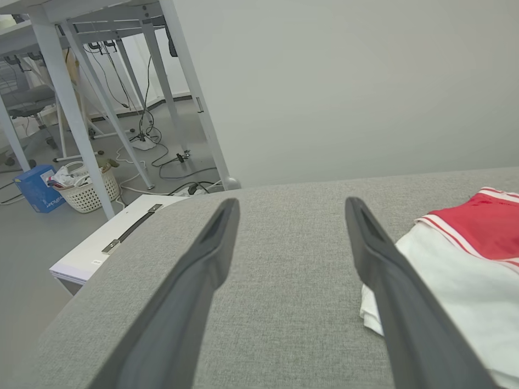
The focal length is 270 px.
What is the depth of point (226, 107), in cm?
59.3
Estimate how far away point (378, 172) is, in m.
0.61
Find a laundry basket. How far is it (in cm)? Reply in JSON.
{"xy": [80, 196], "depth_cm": 116.0}
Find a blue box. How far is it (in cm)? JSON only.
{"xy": [43, 198], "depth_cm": 124.4}
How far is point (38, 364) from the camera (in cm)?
22.9
